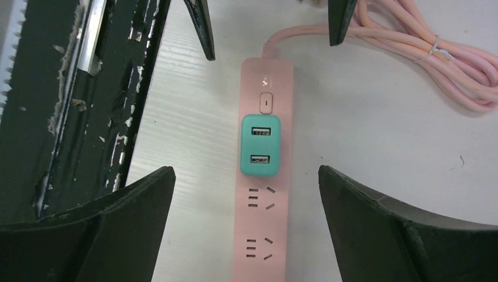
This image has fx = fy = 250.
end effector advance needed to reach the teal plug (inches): 1
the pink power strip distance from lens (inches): 8
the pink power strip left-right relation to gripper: right
